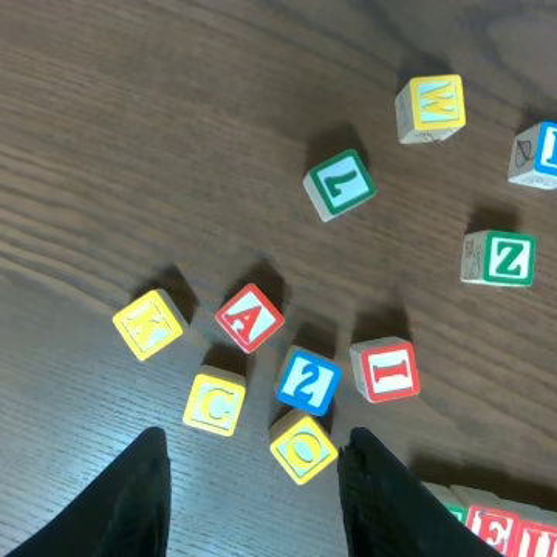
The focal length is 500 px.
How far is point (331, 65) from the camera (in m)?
0.316
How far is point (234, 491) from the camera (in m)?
0.314
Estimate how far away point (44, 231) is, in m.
0.313
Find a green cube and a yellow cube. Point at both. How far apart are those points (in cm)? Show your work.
Green cube: at (500, 252), depth ≈ 28.7 cm
Yellow cube: at (304, 449), depth ≈ 28.5 cm
Difference across the image ≈ 15.9 cm
Depth difference = 28.7 - 28.5 = 0.2 cm
Straight-line distance = √(difference across the image² + depth difference²) = √(15.9² + 0.2²) = 15.9 cm
